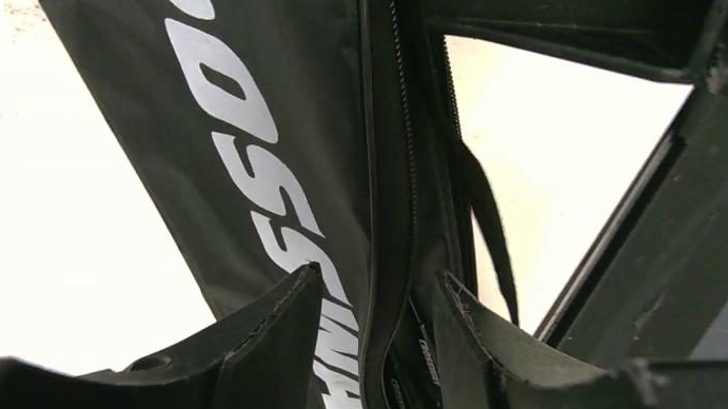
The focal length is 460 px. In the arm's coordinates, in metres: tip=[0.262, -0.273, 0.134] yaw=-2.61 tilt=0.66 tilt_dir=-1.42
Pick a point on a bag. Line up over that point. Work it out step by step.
Bag: at (266, 72)
Spot straight below the gripper: (329, 205)
Offset right in the picture ≈ -0.029 m
Offset up in the picture ≈ 0.067 m
Picture right, in the arm's axes = (cos(yaw), sin(yaw)) = (cos(-2.61), sin(-2.61)) = (-0.862, -0.507)
Picture up, in the arm's axes = (-sin(yaw), cos(yaw)) = (0.507, -0.862)
Move = offset right · picture right + offset up · picture up = -0.029 · (-0.862, -0.507) + 0.067 · (0.507, -0.862) = (0.059, -0.043) m
Target = tip + move = (0.262, -0.273) + (0.059, -0.043) = (0.321, -0.316) m
Length of the move = √(0.059² + (-0.043)²) = 0.073 m
Lined up before the move (within 0.02 m)? 0.073 ≥ 0.02, so no
